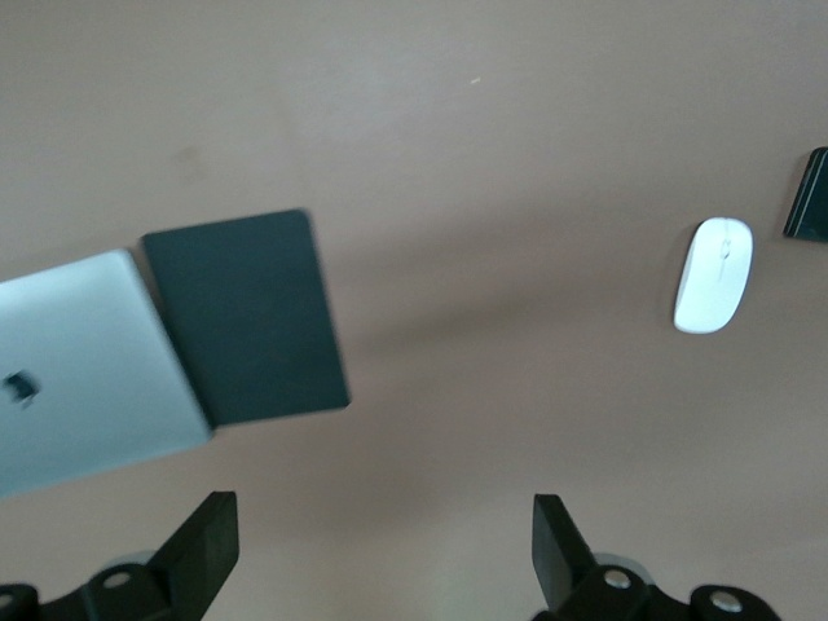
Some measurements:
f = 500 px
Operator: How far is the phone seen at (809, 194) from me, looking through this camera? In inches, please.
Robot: approx. 18.1 in
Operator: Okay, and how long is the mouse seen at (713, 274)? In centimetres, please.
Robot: approx. 11.6 cm
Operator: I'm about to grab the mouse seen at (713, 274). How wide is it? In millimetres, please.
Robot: approx. 61 mm
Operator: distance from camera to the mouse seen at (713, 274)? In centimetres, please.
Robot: approx. 47.4 cm
